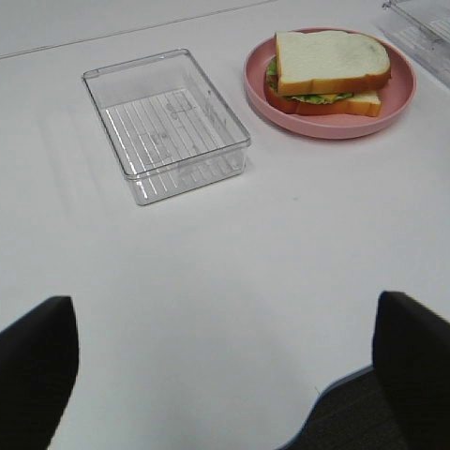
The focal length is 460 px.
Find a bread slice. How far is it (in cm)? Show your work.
Location: (329, 61)
Edge pixels: (277, 64), (388, 59)
Size in pixels = √((388 − 277)² + (64 − 59)²) = 111 px
Real size ≈ 13.1 cm
Depth = focal length × real size ÷ size in pixels = 460 × 13.1 ÷ 111 = 54.3 cm
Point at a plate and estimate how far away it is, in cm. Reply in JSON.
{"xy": [396, 94], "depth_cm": 57.0}
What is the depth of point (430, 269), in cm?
42.1
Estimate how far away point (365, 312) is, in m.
0.392
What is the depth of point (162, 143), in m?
0.534
